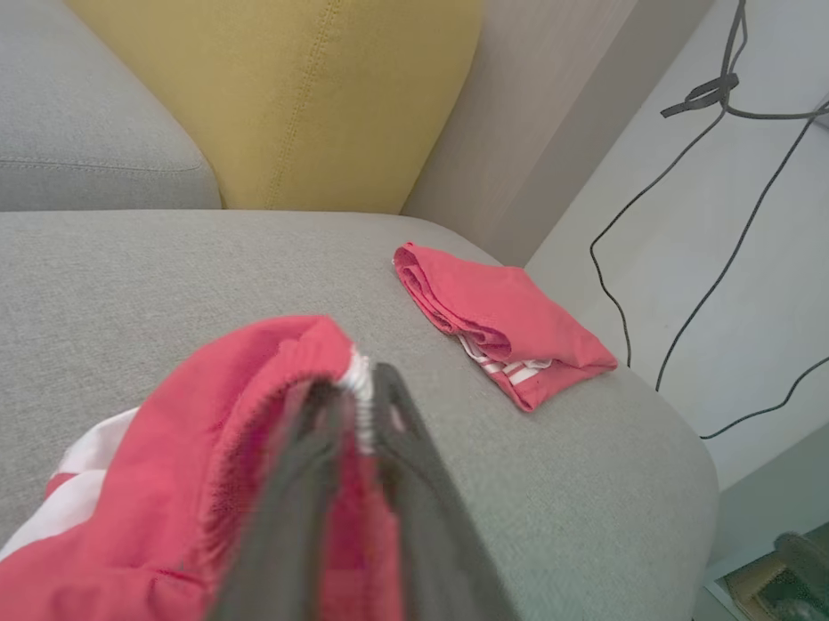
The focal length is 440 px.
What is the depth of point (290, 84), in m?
0.53
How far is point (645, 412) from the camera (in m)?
0.43
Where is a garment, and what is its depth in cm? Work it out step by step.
Location: (483, 303)
Edge pixels: (427, 247), (571, 384)
Apparent size = √((571 - 427)² + (384 - 247)²) = 199 px
Physical size ≈ 18.2 cm
Depth = focal length · physical size / apparent size = 440 · 18.2 / 199 = 40.2 cm
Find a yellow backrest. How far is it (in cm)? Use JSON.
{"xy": [308, 85], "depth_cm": 52.2}
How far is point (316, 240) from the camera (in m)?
0.44
